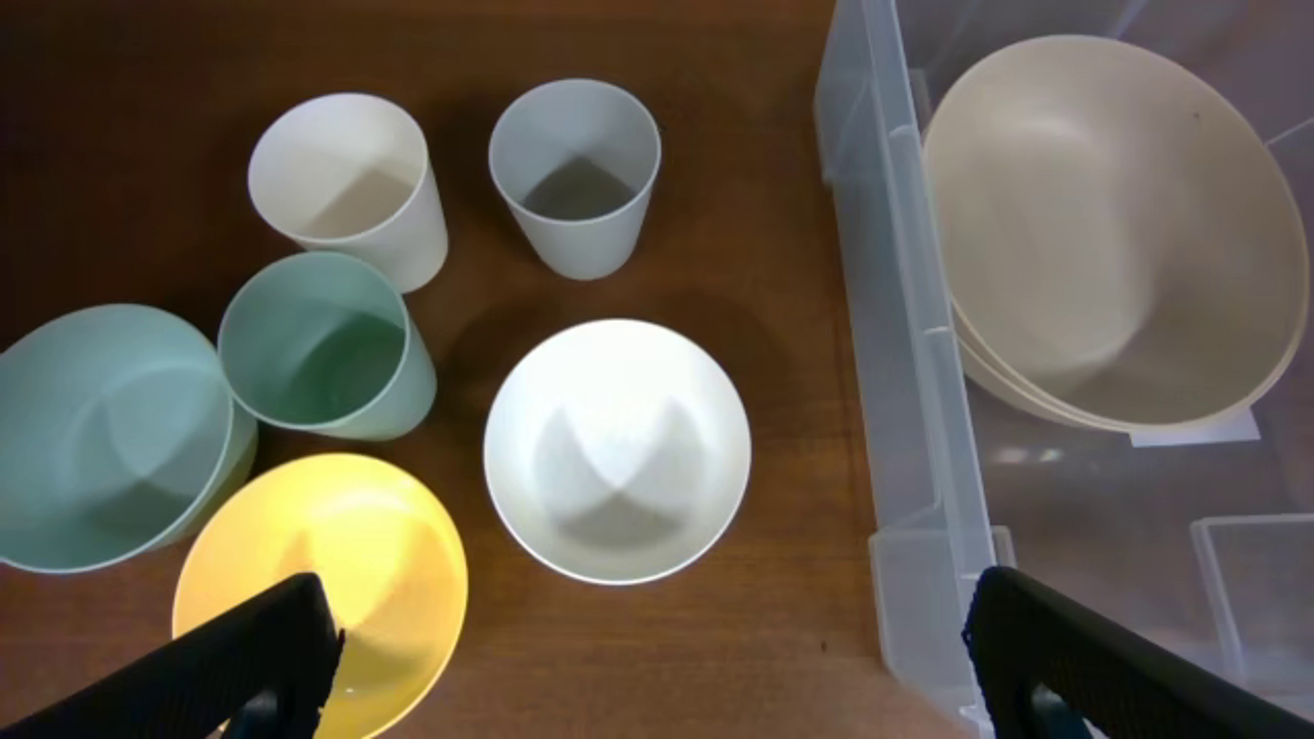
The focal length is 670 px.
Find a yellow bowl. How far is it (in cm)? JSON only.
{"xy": [335, 516], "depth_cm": 32.5}
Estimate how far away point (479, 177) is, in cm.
39.0
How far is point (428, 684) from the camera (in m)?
0.27
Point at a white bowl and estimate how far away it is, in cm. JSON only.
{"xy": [619, 448], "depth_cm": 34.5}
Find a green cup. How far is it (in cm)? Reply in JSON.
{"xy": [325, 360], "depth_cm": 33.9}
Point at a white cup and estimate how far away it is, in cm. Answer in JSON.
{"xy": [339, 175], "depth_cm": 33.9}
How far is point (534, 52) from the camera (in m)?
0.42
